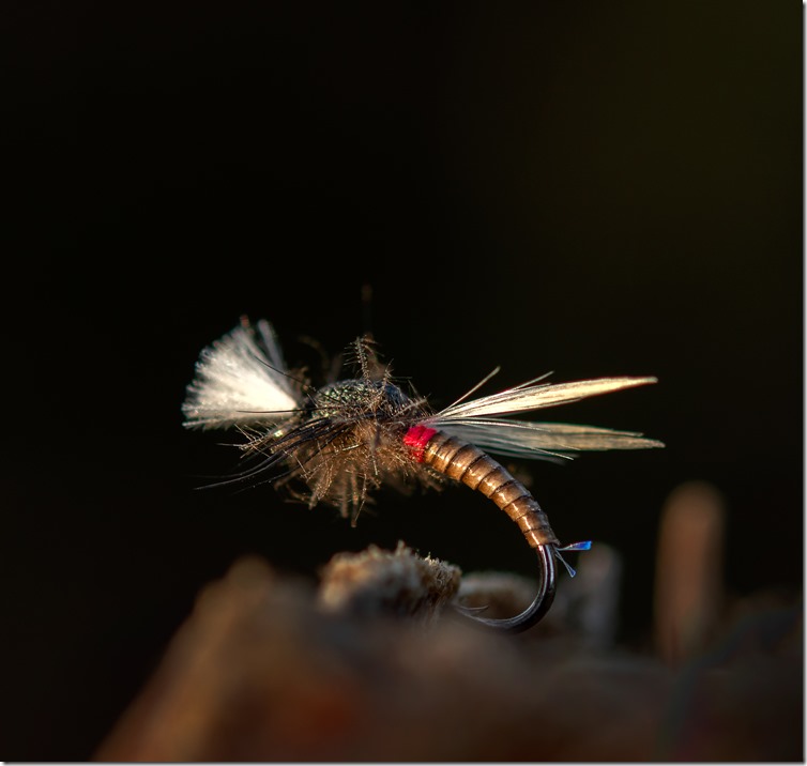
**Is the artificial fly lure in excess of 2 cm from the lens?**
yes

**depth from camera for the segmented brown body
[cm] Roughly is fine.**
Maybe 4 cm.

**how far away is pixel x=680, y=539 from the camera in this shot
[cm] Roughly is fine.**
Roughly 4 cm from the viewpoint.

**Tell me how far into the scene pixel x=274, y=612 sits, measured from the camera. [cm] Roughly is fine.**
I'd estimate 2 cm.

